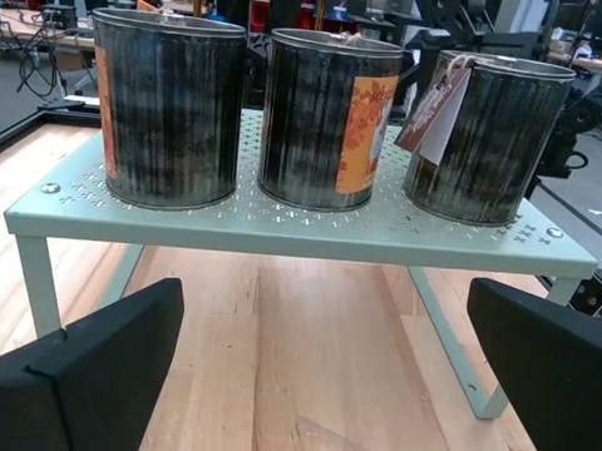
Find the shelf and give the pixel. If something is missing from the image, reply 'None'. -> 302,232
how about the spot at pixel 242,214, is it farther than 300 millimetres from the camera
Write 1 for yes and 0 for no. -> 0
Where in the image can you see a paper tag? If something is missing from the image, reply 'None'. -> 363,135
Could you tell me how far apart the spot at pixel 523,381 and the spot at pixel 72,311 really are? (Unit: millimeters) -> 372
